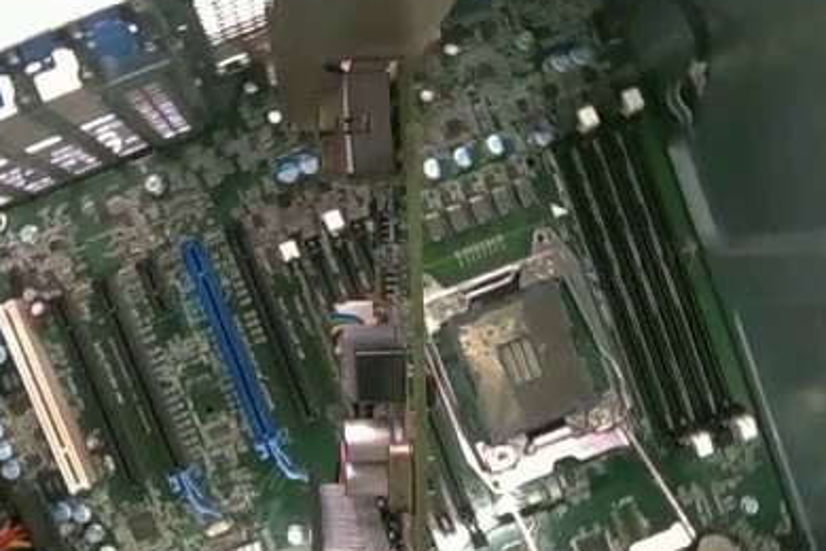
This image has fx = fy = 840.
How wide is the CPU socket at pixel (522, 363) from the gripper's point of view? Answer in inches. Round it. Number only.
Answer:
3
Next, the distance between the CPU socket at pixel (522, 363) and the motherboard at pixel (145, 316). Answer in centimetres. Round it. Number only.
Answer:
17
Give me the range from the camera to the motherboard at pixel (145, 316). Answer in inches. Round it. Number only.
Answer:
14
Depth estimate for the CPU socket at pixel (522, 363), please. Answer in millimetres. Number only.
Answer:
365
